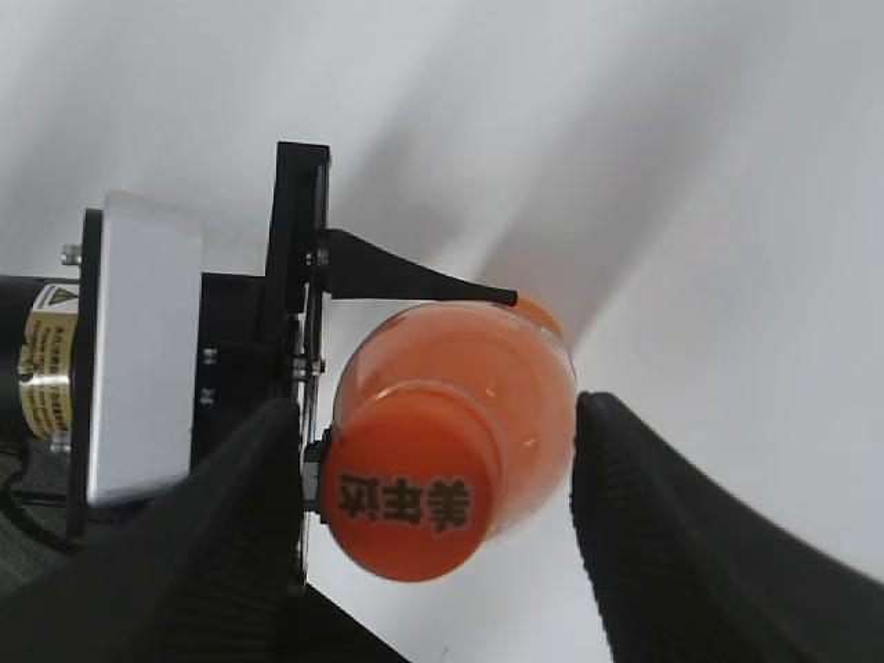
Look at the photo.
1. What distance lies between the bottle at (452, 445) and the tips of the gripper? No need to be exact.
Approx. 11 millimetres
2. What distance lies between the label at (44, 359) and the tips of the gripper? No need to be exact.
Approx. 162 millimetres
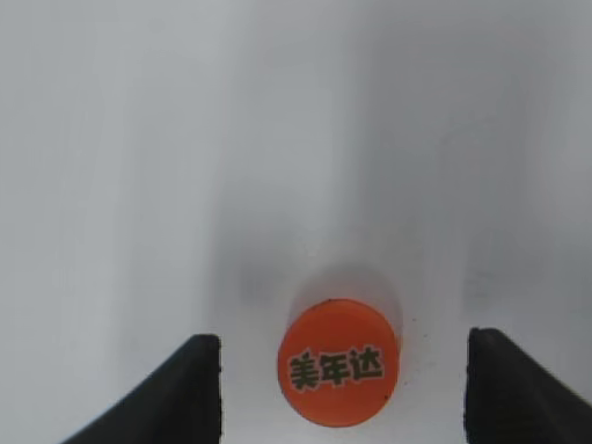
3. What distance lies between the orange label at (338, 356) and the tips of the gripper? No need to be exact.
Approx. 18 millimetres
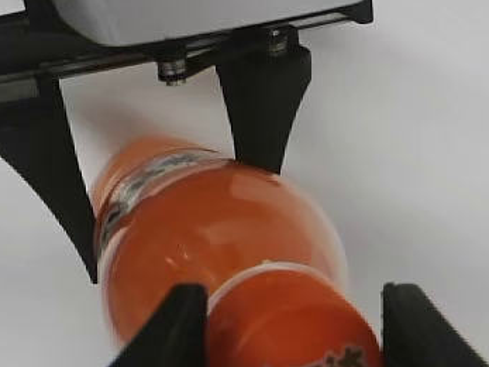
4. What distance lies between the orange cap at (295, 356) and the tips of the gripper? No need to be exact.
Approx. 10 millimetres
